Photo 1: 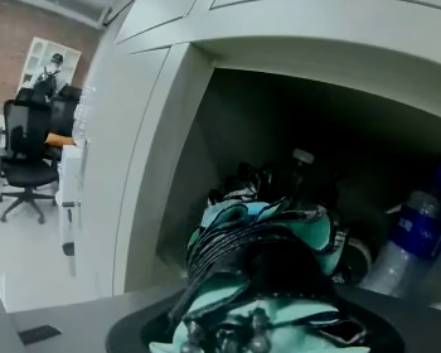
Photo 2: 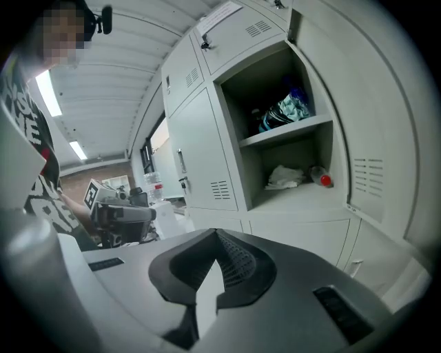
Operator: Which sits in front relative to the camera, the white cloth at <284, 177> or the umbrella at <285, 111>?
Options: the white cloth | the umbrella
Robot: the umbrella
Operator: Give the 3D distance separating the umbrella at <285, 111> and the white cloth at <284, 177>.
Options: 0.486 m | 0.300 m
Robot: 0.300 m
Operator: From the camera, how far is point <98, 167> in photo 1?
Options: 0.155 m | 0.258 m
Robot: 0.258 m
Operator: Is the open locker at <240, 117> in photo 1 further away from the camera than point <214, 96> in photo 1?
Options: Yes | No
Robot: Yes
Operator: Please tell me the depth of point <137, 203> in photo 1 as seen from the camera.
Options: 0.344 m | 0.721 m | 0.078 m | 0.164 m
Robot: 0.164 m
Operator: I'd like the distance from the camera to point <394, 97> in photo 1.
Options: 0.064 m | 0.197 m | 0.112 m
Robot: 0.064 m
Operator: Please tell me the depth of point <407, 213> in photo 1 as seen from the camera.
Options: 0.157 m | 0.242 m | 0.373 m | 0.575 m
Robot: 0.157 m
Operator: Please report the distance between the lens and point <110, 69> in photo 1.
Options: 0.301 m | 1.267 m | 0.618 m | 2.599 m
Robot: 0.301 m
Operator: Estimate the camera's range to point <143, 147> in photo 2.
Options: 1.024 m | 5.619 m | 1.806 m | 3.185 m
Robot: 3.185 m
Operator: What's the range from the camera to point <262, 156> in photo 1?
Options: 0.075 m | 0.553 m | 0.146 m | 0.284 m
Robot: 0.284 m
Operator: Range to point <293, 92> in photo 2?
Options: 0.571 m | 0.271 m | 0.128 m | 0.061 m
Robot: 0.271 m
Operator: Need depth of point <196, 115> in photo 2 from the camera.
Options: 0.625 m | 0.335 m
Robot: 0.335 m
